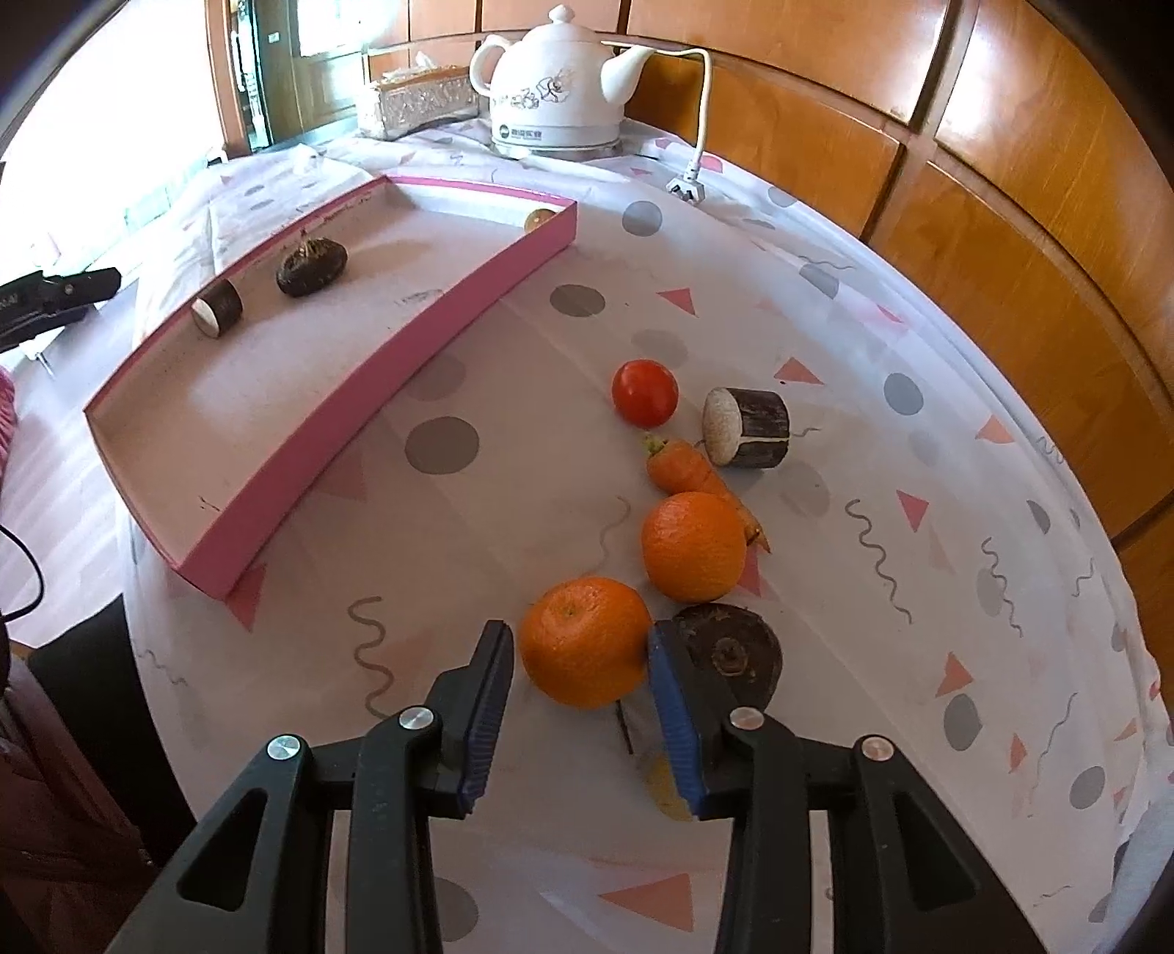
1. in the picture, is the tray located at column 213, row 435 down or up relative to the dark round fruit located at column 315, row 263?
down
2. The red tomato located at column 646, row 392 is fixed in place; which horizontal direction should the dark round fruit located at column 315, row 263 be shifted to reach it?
right
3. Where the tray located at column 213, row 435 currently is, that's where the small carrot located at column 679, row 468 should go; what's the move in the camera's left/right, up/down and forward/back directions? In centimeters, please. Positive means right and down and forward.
[-22.0, -2.2, -0.1]
